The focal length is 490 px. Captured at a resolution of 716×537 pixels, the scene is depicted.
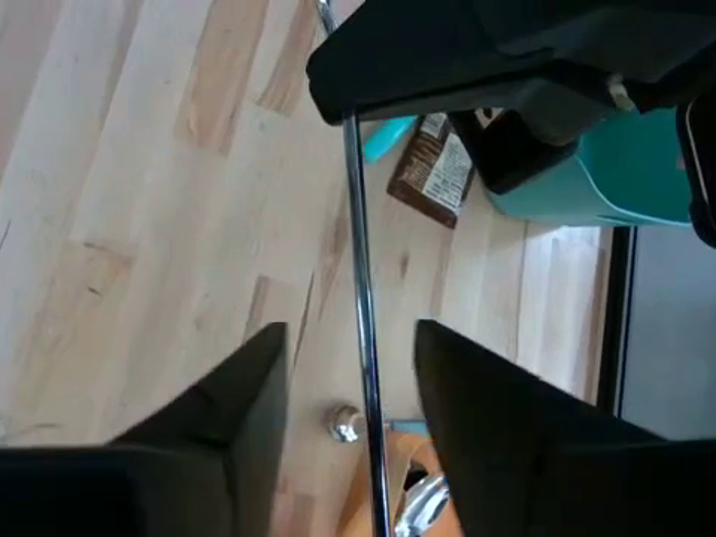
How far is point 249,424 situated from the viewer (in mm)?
66

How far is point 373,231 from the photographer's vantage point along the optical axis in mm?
419

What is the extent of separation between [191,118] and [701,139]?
0.306 metres

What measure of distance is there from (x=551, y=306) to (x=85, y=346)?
43.8cm

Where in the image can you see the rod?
[355,239]

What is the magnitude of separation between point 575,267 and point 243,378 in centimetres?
53.6

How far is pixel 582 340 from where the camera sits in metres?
0.546

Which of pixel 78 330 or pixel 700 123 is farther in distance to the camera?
pixel 78 330

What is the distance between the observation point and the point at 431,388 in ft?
0.314

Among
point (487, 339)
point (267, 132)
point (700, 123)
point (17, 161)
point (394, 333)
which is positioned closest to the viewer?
point (700, 123)

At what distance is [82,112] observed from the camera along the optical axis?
30.7 centimetres

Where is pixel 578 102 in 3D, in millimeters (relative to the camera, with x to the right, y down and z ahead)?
(57, -43, 130)

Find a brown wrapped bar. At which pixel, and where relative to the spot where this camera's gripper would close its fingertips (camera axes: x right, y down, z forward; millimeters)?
(434,167), offset (68, -110, 340)

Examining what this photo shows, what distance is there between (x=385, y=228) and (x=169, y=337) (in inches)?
7.90

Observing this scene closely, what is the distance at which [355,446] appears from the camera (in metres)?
0.395

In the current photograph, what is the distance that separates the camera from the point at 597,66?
0.123 m

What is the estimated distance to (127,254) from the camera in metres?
0.316

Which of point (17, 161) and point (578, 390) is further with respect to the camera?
point (578, 390)

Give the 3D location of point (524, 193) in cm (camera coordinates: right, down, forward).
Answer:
(14.7, -6.7, 44.7)
